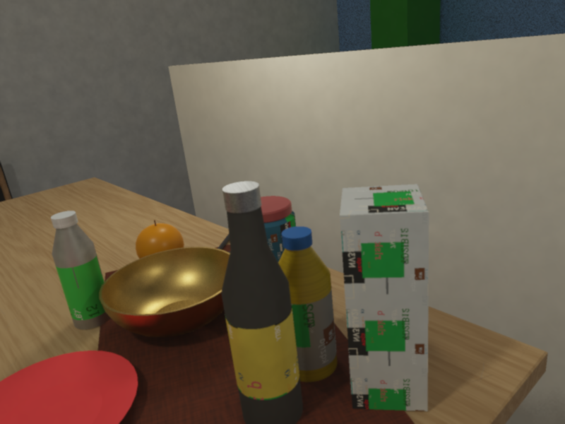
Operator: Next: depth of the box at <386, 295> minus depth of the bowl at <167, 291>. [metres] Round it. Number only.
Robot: -0.28
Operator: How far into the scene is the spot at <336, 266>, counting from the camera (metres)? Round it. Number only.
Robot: 1.22
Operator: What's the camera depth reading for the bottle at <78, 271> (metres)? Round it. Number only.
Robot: 0.59
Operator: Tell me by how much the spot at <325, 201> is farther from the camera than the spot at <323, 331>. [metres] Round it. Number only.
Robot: 0.71
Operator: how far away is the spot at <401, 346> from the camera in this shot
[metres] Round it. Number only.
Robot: 0.40
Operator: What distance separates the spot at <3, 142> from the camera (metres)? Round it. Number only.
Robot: 2.40
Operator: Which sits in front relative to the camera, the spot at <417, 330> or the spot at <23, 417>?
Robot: spot at <417, 330>
